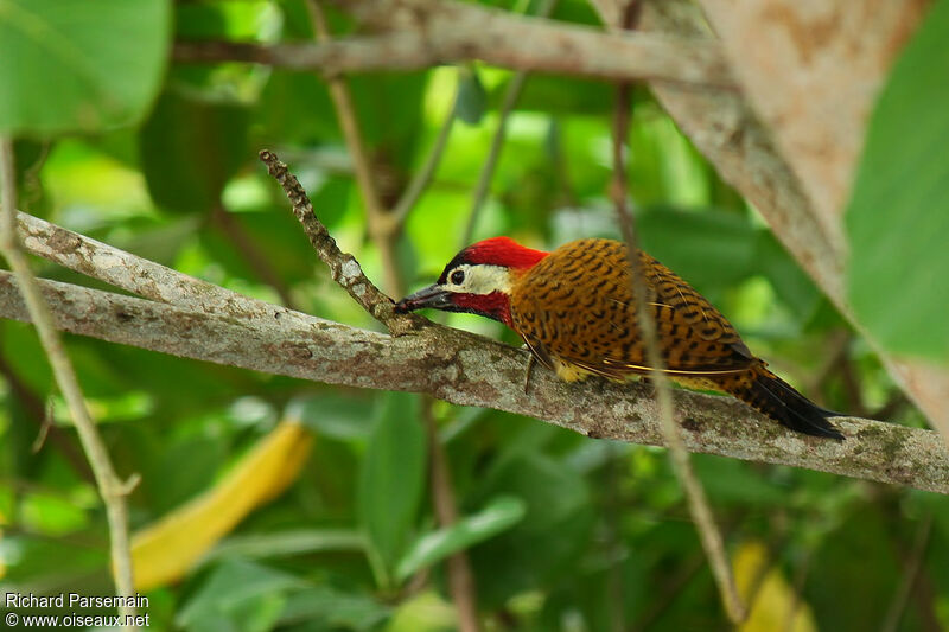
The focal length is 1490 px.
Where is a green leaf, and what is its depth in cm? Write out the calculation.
Position in the image: (392, 480)
Edges: (382, 582), (401, 393)
Span in the image = sqrt((401 - 382)^2 + (582 - 393)^2) = 190 px
Real span ≈ 9.1 cm
Distance from the camera = focal length * real span / span in the image = 1490 * 9.1 / 190 = 71.4 cm
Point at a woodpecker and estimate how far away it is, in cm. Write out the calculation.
Position in the image: (605, 323)
Edges: (448, 266), (836, 415)
Span in the image = sqrt((836 - 448)^2 + (415 - 266)^2) = 416 px
Real span ≈ 18.4 cm
Distance from the camera = focal length * real span / span in the image = 1490 * 18.4 / 416 = 65.9 cm
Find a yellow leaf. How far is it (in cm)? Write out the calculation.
Position in the image: (220, 508)
Edges: (137, 576), (307, 432)
Span in the image = sqrt((307 - 137)^2 + (576 - 432)^2) = 223 px
Real span ≈ 12.0 cm
Distance from the camera = focal length * real span / span in the image = 1490 * 12.0 / 223 = 80.2 cm
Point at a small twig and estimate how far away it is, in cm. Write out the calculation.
Position in the image: (329, 247)
Edges: (260, 152), (400, 330)
Span in the image = sqrt((400 - 260)^2 + (330 - 152)^2) = 226 px
Real span ≈ 8.7 cm
Distance from the camera = focal length * real span / span in the image = 1490 * 8.7 / 226 = 57.4 cm
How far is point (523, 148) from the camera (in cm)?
99.5
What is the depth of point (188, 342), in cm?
54.4
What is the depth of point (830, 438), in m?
0.574
